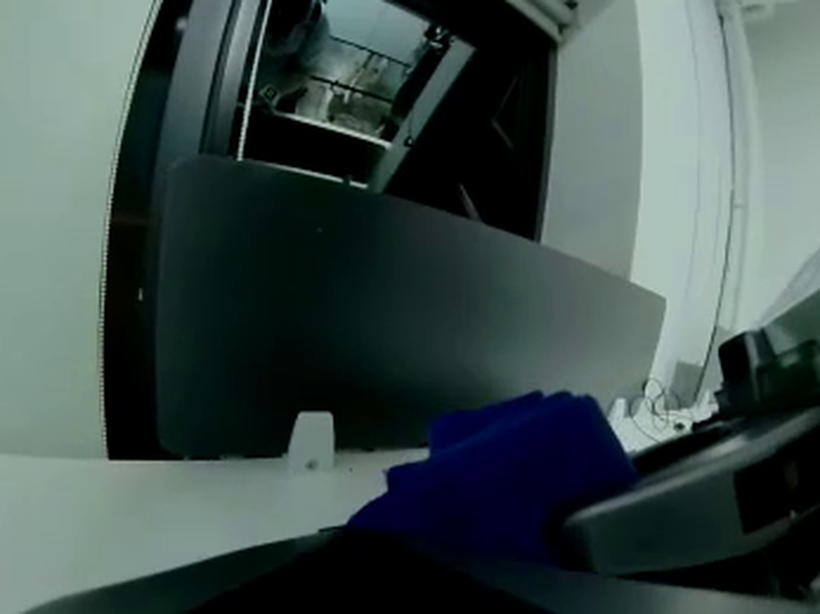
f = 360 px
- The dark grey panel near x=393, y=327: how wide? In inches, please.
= 9.4
